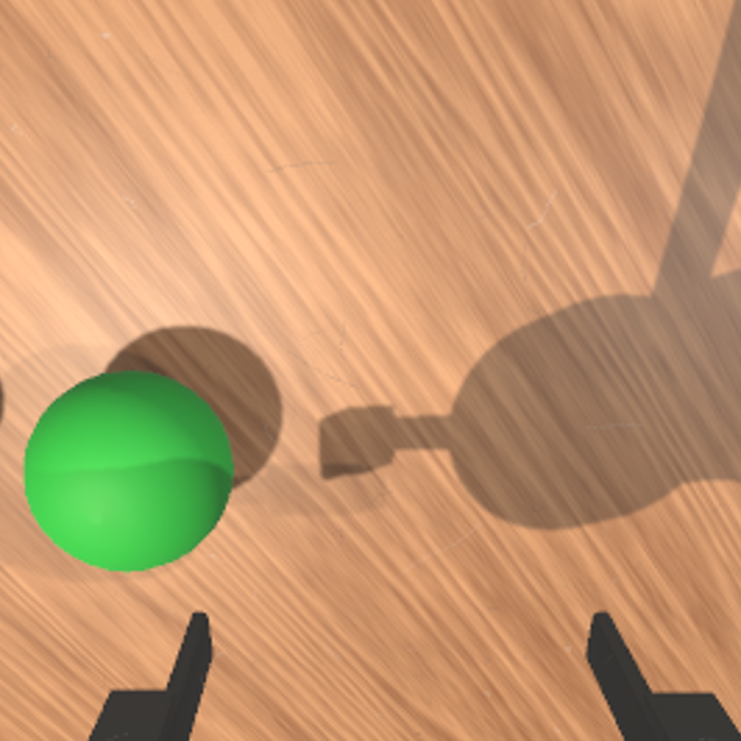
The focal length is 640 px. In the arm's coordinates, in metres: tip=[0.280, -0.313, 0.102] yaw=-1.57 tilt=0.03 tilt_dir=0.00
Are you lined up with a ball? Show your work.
Ball: pixel (129, 472)
Going straight down, the gripper lands at: (384, 494)
Error right in the image: about -0.076 m
Error up in the image: about 0.039 m
Image right, in the arm's axes = (cos(yaw), sin(yaw)) = (cos(-1.57), sin(-1.57)) = (0.001, -1.000)
Image up, in the arm's axes = (-sin(yaw), cos(yaw)) = (1.000, 0.001)
Move = error right * image right + error up * image up = -0.076 * (0.001, -1.000) + 0.039 * (1.000, 0.001) = (0.039, 0.076) m
Target = tip + move = (0.280, -0.313) + (0.039, 0.076) = (0.319, -0.237) m
Distance to move = sqrt(0.039^2 + 0.076^2) = 0.085 m
Lined up (within 0.02 m)? 0.085 >= 0.02, so no
